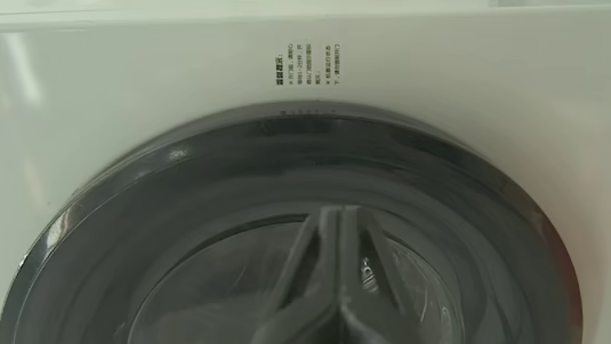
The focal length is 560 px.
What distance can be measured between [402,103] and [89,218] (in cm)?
24.1

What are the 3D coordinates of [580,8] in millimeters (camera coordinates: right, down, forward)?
(205, -122, 406)

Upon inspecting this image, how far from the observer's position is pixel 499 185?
42.3 cm

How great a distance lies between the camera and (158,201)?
1.370 feet

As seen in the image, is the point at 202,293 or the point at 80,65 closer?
the point at 80,65

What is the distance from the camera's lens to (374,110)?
0.414m

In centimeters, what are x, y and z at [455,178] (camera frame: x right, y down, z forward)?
(11.5, 0.5, 42.1)

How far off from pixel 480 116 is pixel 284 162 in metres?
0.155

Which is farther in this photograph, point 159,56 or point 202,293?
point 202,293

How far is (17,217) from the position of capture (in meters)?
0.436

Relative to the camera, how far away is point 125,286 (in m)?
0.453

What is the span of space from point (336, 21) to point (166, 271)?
0.235 metres

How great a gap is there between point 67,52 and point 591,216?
42.8cm

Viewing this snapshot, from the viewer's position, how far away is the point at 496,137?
17.08 inches

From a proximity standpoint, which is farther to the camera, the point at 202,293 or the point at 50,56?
the point at 202,293

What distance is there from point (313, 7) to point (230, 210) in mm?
164

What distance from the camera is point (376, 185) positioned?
0.429 meters

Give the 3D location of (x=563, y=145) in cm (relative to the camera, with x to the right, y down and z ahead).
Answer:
(21.0, -2.2, 44.0)

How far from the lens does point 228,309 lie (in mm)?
510

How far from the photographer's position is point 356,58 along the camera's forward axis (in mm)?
410

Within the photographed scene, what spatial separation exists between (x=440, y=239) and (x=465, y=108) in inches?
4.34
